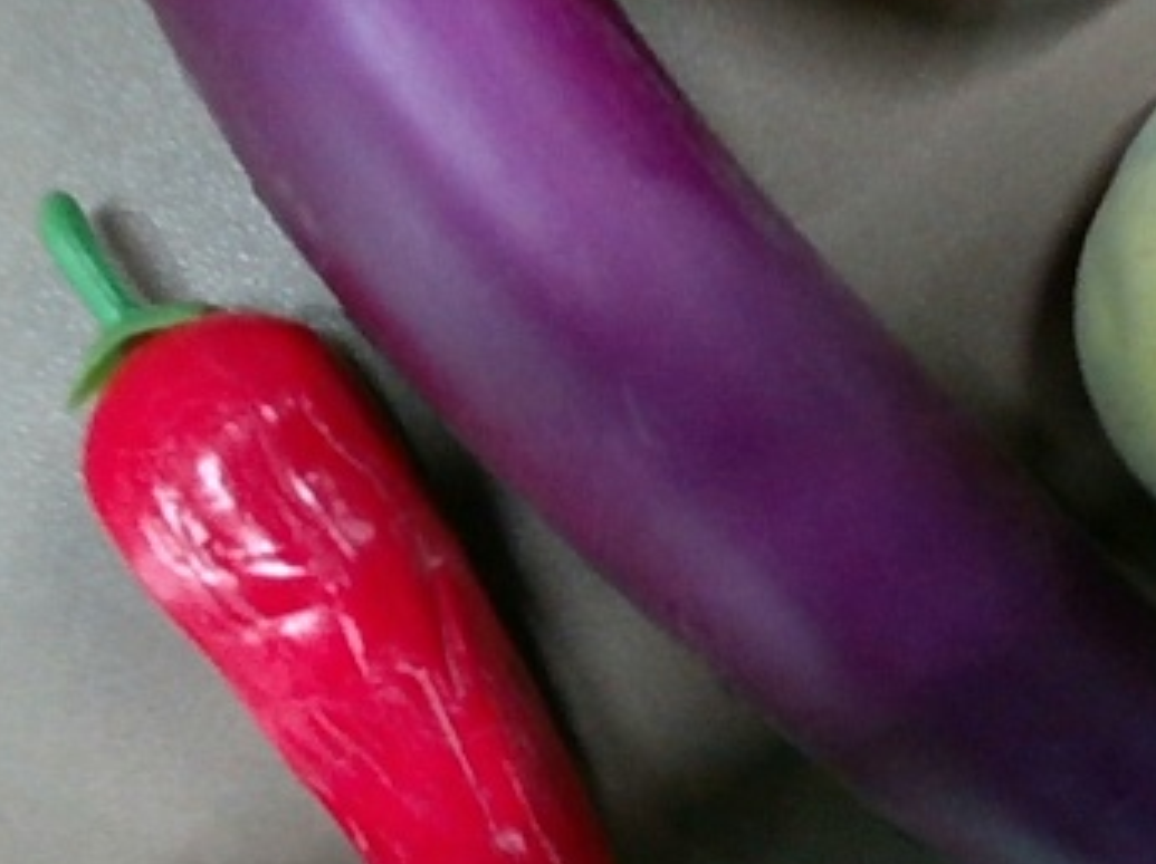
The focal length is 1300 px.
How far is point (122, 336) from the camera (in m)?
0.141
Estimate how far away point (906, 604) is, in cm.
12.8
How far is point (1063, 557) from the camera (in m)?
0.134
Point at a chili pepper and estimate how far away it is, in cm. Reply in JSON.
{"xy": [263, 504], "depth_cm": 13.0}
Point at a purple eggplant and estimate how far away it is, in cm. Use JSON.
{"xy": [433, 92], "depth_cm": 12.2}
